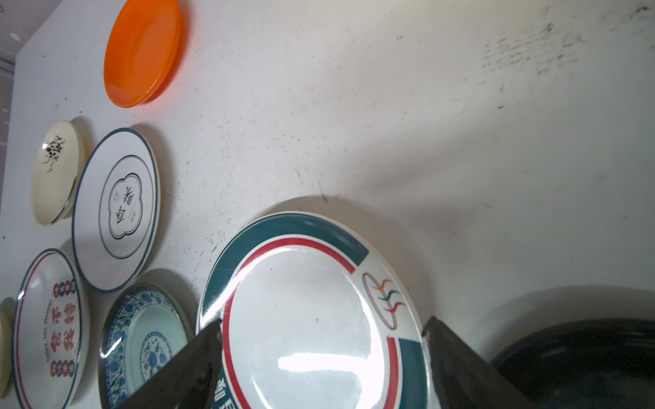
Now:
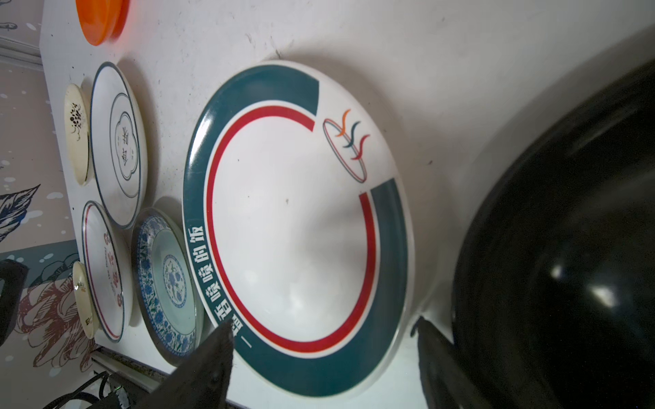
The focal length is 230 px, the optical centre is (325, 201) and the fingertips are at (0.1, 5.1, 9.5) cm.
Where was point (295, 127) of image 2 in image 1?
[335, 264]
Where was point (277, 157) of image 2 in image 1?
[312, 280]
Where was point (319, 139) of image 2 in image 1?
[357, 283]
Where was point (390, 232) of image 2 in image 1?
[414, 378]
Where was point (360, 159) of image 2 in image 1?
[392, 313]
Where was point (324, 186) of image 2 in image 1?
[355, 319]
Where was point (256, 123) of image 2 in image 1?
[298, 247]
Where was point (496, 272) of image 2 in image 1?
out of view
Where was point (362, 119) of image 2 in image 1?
[402, 293]
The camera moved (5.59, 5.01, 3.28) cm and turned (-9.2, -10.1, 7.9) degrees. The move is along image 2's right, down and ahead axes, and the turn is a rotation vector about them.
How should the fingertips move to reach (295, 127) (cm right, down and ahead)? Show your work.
In image 1: (335, 264)
Lens distortion: small, but non-square pixels can throw off triangulation
Depth by eye ≈ 12.6 cm
Right of the camera ≈ -1.7 cm
Down from the camera ≈ -3.8 cm
Offset = (right, down, depth) - fingertips = (-1.7, -3.8, 12.6) - (0.1, 5.1, 9.5) = (-1.8, -8.9, 3.1) cm
Between the fingers? no
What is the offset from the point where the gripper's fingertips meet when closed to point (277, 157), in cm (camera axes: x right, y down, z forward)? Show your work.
In image 1: (312, 280)
Lens distortion: small
Without the rotation = (312, 280) rotated by (9.2, 10.1, -7.9) degrees = (361, 239)
Shift in x = 361 - 277 = 84 px
Pixels from centre = 361 - 325 = 36 px
Depth = (focal length · move right - pixels from centre · move ahead) / shift = (230 · 5.59 - 36 · 3.28) / 84 = (1285.7 - 118.08) / 84 = 1167.62 / 84 = 13.9 cm
Right of the camera ≈ -2.9 cm
Down from the camera ≈ -2.5 cm
Offset = (right, down, depth) - fingertips = (-2.9, -2.5, 13.9) - (0.1, 5.1, 9.5) = (-3.0, -7.6, 4.4) cm
Between the fingers? no
